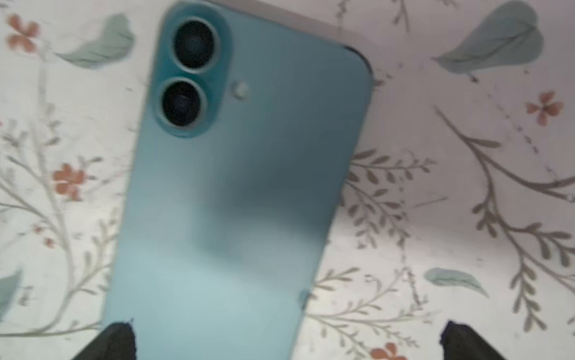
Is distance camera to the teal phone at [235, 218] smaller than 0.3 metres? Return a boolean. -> true
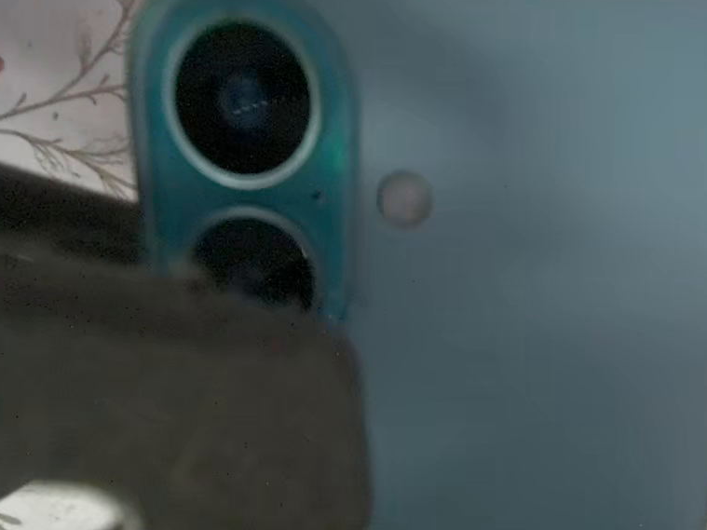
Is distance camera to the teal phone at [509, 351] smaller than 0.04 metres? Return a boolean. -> false
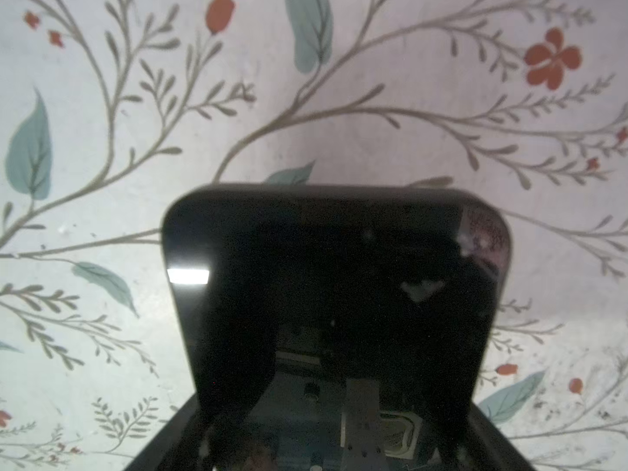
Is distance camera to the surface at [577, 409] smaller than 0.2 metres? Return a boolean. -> true
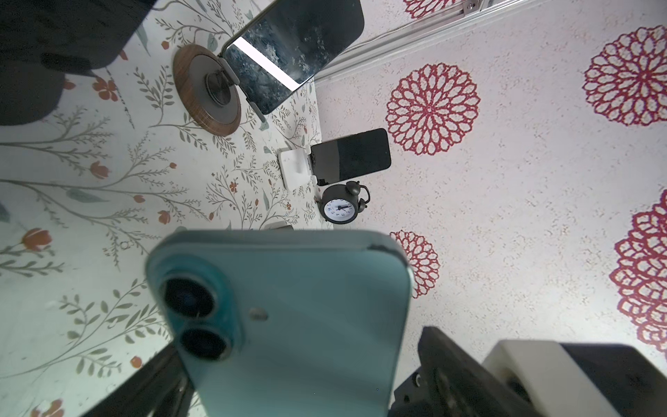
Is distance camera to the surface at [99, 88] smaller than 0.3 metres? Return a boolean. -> true
